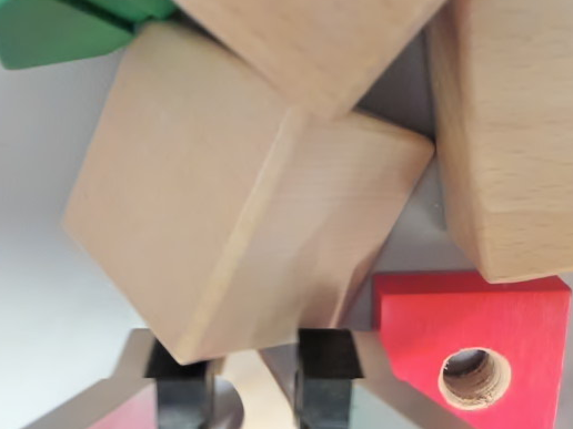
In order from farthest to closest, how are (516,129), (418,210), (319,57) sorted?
(418,210)
(516,129)
(319,57)

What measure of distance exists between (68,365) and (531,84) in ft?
0.334

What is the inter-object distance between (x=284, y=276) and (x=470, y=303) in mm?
39

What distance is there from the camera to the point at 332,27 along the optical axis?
6.0 centimetres

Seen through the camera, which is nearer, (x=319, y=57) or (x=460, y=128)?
(x=319, y=57)

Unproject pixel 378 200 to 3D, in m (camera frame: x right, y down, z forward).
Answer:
(0.015, -0.002, 0.092)

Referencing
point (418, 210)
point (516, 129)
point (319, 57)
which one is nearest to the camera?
point (319, 57)

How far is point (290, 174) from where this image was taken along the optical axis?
2.88 inches

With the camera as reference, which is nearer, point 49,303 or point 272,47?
point 272,47

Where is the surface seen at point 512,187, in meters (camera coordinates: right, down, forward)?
(0.034, -0.004, 0.085)

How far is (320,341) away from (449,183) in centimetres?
3.6

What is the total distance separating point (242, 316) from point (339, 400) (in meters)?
0.020

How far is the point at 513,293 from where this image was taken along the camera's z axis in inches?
4.11

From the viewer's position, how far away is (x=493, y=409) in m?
0.112

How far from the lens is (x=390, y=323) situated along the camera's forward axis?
4.18 inches

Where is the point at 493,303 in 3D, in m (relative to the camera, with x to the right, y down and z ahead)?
(0.038, 0.016, 0.105)

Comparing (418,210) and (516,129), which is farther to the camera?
(418,210)

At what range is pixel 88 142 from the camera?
10.3 centimetres

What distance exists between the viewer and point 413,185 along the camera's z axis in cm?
9.9

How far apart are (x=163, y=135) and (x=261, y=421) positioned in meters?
0.058

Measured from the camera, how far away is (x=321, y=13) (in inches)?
2.36

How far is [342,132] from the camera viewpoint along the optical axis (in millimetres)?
76

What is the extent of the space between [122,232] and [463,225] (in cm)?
5.7
